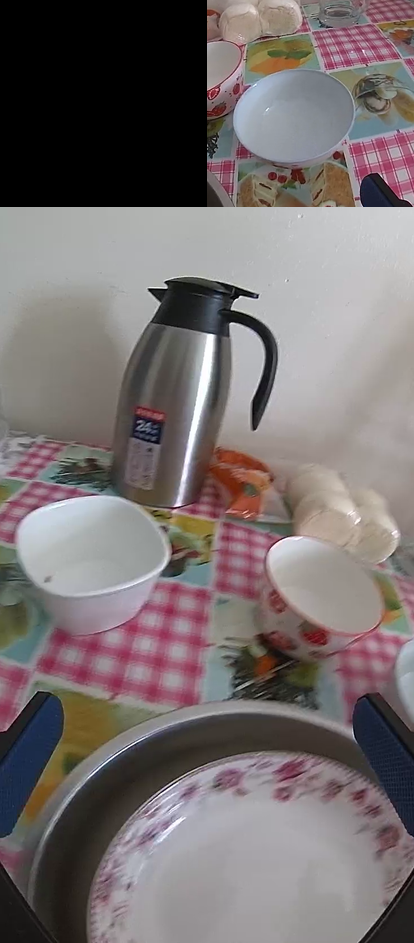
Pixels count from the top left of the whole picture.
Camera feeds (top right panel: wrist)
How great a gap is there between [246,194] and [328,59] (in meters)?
0.23

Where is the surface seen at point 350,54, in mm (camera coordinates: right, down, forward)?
(63, -74, 352)

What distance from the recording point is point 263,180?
0.739ft

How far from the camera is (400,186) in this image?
210 mm

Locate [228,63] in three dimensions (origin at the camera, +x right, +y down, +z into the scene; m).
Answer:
(-0.110, -0.055, 0.302)

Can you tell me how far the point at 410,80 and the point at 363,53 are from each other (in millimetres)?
86

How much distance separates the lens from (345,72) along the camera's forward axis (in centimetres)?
32.8

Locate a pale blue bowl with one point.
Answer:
(292,118)

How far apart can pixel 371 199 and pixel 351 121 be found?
10.6 cm

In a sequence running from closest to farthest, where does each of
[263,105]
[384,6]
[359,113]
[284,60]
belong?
1. [263,105]
2. [359,113]
3. [284,60]
4. [384,6]

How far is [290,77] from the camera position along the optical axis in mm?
255

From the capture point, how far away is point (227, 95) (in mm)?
262

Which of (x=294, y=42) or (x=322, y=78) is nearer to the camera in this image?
(x=322, y=78)

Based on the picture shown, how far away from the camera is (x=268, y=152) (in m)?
0.21

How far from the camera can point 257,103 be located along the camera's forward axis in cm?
24.2

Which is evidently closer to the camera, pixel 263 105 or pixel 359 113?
pixel 263 105

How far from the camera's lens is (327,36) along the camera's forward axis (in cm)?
40.0

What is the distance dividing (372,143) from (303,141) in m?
0.08
